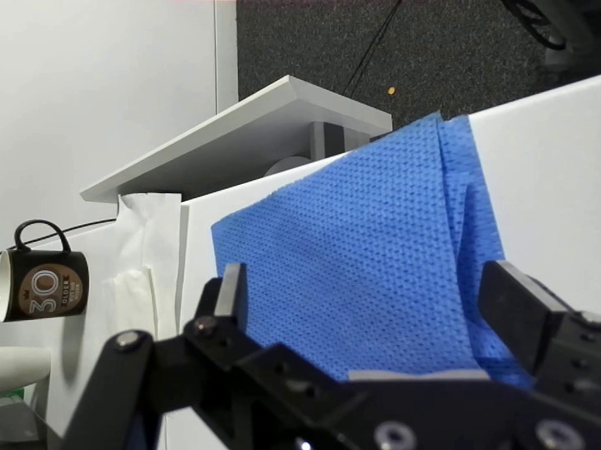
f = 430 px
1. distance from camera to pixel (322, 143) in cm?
It's 44.3 cm away.
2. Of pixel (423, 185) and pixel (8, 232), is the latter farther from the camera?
yes
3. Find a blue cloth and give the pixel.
(346, 262)
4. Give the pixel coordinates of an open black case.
I can't see the open black case here.
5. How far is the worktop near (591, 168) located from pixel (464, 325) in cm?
That's roughly 7.3 cm.
